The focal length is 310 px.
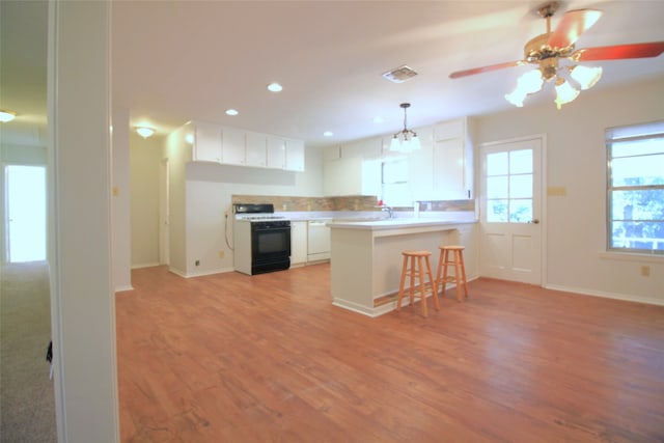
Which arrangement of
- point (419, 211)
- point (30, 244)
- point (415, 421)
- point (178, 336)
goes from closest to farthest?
point (415, 421)
point (178, 336)
point (419, 211)
point (30, 244)

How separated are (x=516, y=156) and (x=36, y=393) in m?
5.61

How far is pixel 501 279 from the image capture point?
186 inches

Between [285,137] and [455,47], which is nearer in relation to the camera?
[455,47]

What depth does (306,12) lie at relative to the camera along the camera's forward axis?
2.17 metres

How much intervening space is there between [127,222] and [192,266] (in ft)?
4.02

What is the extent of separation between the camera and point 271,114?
14.9 ft

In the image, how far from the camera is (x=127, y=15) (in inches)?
85.0

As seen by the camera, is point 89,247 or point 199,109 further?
point 199,109

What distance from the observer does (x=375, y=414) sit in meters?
1.71

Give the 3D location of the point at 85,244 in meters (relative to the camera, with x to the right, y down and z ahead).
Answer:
(-0.81, 0.07, 1.02)

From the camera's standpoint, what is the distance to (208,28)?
2.35 metres

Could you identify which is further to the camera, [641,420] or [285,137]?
[285,137]

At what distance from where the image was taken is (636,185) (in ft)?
12.3

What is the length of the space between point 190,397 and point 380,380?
1170 millimetres

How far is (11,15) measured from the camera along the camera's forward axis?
7.25 feet

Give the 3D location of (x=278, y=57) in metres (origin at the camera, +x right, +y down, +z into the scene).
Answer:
(-0.48, -1.46, 2.80)

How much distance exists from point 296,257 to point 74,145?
4.96 m

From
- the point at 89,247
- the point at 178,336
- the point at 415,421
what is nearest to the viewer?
the point at 89,247

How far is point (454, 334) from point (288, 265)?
3.52 meters

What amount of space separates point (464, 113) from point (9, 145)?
879 centimetres

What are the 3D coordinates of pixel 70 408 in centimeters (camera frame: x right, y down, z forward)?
(-85, 61, 101)

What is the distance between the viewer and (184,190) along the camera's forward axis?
16.9ft
